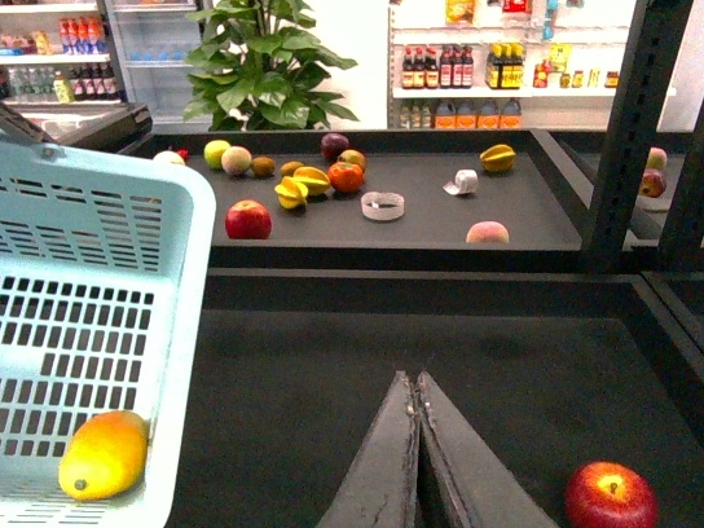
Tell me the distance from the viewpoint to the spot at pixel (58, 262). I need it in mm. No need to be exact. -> about 541 mm
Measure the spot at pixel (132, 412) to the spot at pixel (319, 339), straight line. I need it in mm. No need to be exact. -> about 352 mm
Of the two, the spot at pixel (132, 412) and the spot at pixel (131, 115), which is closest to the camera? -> the spot at pixel (132, 412)
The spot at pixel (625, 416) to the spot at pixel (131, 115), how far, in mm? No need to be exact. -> about 1520 mm
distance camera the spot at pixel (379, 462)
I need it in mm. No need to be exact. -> about 72 mm
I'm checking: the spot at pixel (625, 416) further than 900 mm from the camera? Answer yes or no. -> no
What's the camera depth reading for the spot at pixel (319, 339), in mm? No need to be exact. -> about 793 mm
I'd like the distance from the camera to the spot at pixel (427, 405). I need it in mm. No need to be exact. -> about 85 mm
